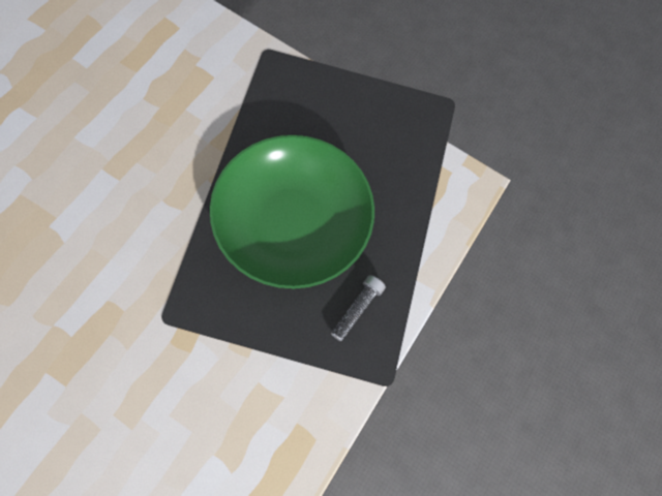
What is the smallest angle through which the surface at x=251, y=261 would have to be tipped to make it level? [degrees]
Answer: 41°
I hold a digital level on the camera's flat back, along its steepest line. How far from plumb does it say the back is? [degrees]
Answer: 73°
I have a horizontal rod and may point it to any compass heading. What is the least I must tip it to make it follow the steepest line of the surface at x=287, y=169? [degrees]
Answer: 30°
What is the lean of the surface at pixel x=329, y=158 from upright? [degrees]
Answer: 39°
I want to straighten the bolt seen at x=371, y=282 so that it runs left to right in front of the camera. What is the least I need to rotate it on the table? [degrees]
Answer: 53°
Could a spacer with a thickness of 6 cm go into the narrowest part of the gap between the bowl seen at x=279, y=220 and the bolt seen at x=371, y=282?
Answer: nope
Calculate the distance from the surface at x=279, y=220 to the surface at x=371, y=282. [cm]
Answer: 14 cm
